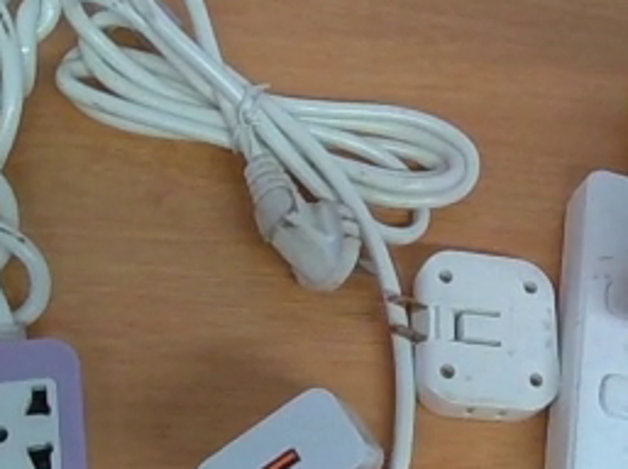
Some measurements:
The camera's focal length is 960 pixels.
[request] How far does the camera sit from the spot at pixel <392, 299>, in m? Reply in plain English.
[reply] Estimated at 0.366 metres.
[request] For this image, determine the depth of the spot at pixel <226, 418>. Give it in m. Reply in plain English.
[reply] Roughly 0.351 metres from the viewpoint.
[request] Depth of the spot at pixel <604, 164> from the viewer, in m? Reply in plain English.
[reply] Roughly 0.435 metres.
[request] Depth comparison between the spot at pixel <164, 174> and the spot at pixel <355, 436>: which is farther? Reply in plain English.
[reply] The more distant is the spot at pixel <164, 174>.
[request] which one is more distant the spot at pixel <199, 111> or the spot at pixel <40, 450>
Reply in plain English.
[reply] the spot at pixel <199, 111>
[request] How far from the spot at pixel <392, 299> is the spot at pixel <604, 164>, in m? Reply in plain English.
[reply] Somewhere around 0.138 metres.
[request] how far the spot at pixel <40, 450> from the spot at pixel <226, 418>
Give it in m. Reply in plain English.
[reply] It's about 0.069 metres.
